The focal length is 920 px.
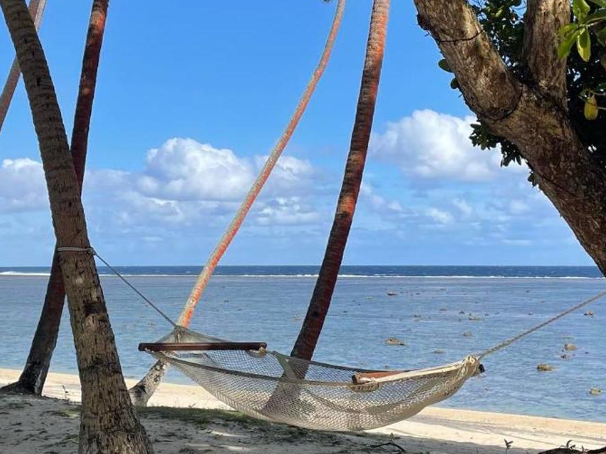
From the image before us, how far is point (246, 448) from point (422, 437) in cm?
280

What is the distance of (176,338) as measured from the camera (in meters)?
4.73

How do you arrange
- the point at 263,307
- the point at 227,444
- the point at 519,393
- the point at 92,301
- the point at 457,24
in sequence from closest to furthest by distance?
1. the point at 457,24
2. the point at 92,301
3. the point at 227,444
4. the point at 519,393
5. the point at 263,307

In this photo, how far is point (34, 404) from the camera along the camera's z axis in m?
6.55

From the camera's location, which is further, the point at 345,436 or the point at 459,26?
the point at 345,436

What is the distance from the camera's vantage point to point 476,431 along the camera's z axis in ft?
36.2

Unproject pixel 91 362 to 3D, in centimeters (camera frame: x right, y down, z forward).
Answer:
(-109, 70, 468)

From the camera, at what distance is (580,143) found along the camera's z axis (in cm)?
431

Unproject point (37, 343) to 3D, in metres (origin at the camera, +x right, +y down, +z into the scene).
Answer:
(-2.45, 1.08, 8.39)

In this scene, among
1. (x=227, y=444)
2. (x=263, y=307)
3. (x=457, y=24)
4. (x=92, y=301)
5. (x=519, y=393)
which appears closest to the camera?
(x=457, y=24)

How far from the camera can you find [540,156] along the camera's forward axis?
4249mm

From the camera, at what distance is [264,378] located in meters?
4.20

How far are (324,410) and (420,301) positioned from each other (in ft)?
146

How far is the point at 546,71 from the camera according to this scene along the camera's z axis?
4126mm

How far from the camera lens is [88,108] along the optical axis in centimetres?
855

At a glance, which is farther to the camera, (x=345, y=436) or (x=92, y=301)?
(x=345, y=436)

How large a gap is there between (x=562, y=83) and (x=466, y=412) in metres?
10.3

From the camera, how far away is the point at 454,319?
114 ft

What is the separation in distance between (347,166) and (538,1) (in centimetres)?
481

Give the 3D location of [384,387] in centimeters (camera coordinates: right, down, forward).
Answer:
(33, 66, 380)

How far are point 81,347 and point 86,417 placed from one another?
36 cm

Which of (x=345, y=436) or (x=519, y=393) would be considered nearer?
(x=345, y=436)

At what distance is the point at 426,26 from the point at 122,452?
2.56 m
